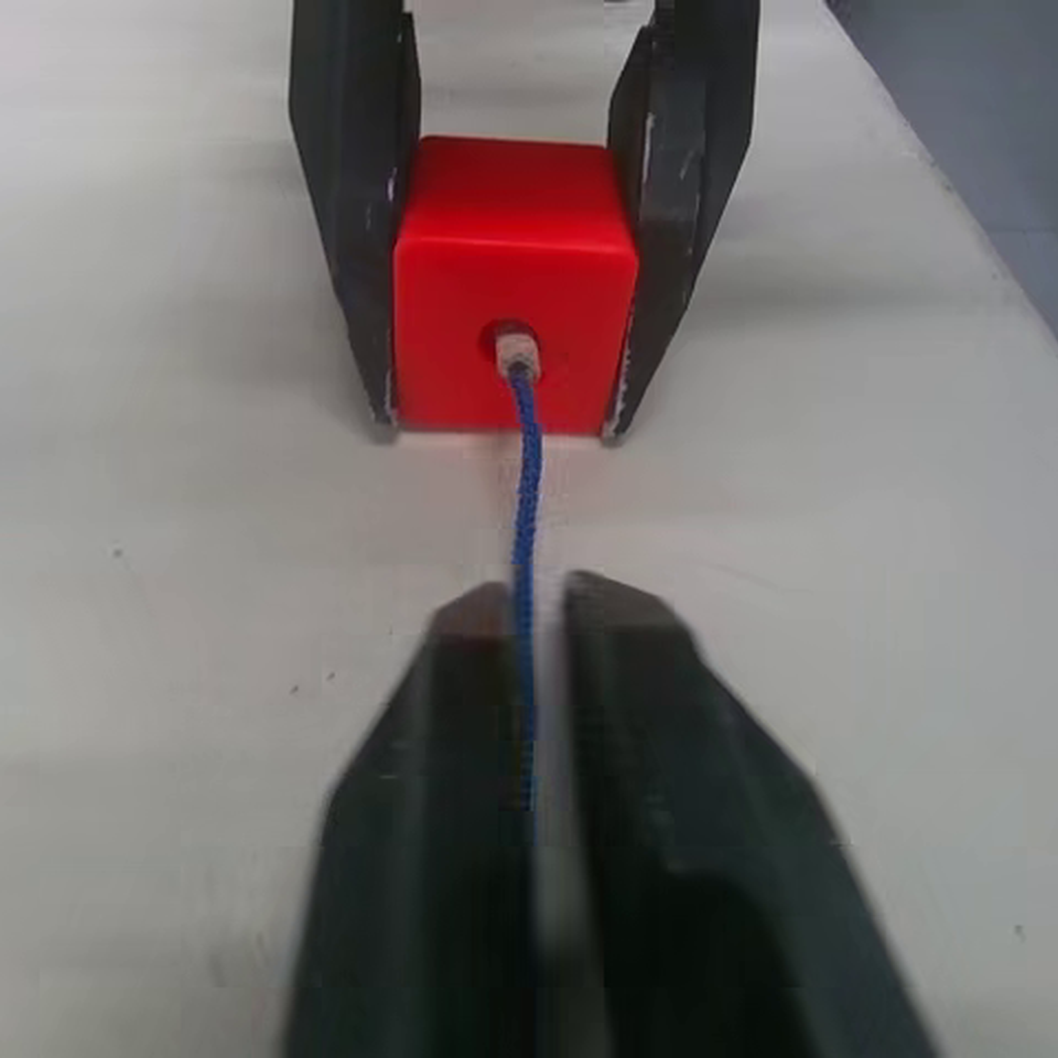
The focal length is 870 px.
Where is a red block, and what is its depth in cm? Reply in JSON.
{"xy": [514, 236], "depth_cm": 10.3}
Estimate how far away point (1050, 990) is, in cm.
7.9
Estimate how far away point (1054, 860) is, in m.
0.086
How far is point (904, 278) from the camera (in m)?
0.145
